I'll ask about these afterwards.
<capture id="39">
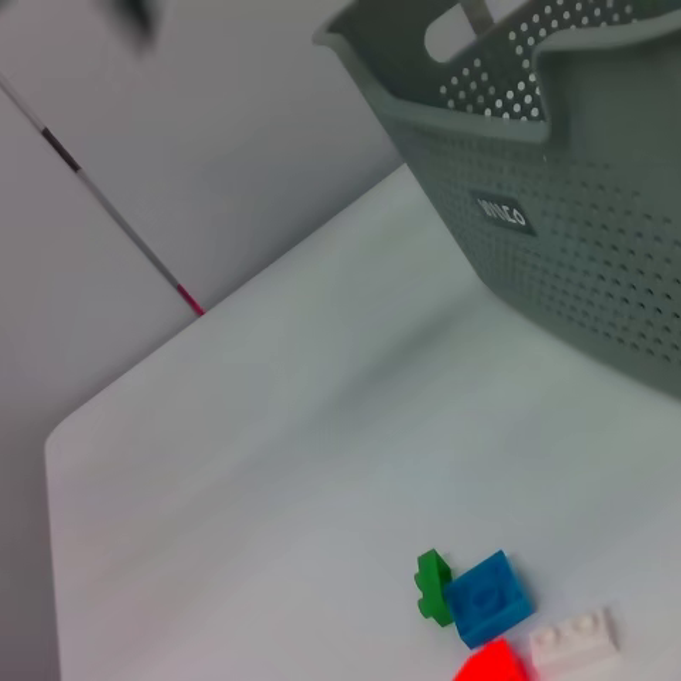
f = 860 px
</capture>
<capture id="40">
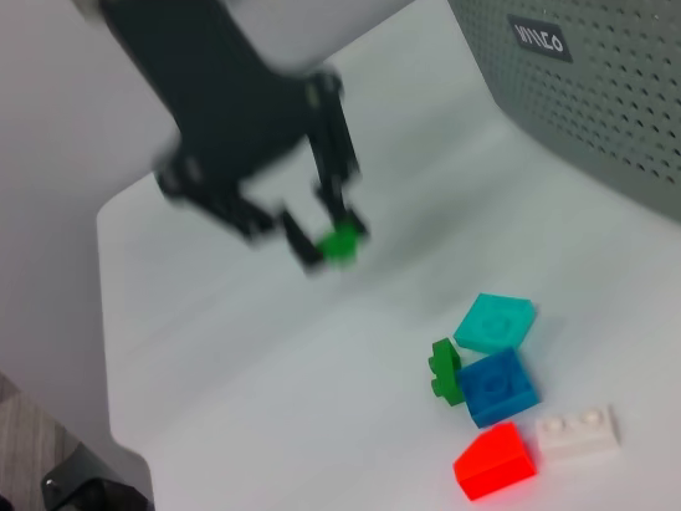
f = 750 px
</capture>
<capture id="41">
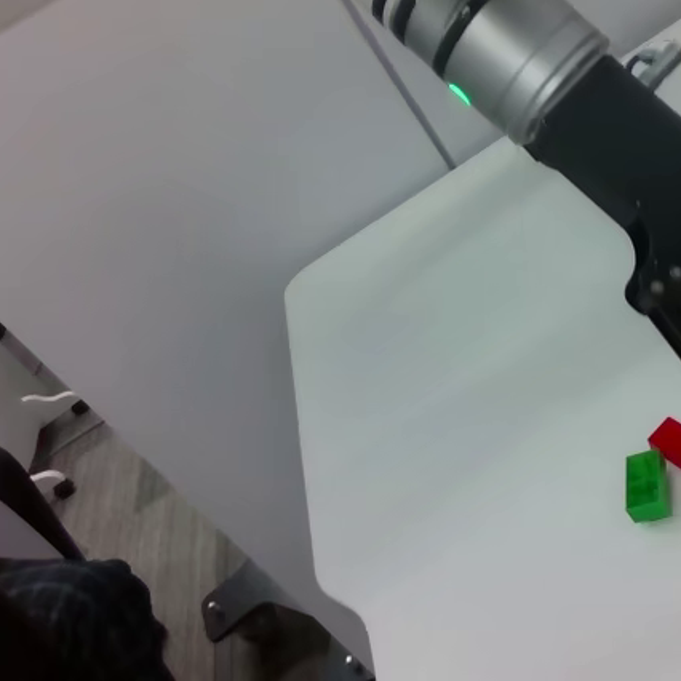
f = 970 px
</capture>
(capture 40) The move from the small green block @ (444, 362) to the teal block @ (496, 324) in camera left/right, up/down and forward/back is 2.8 cm right, 1.8 cm up and 1.2 cm forward.
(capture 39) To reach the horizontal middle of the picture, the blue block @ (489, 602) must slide left.
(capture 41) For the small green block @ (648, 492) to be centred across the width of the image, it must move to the left.
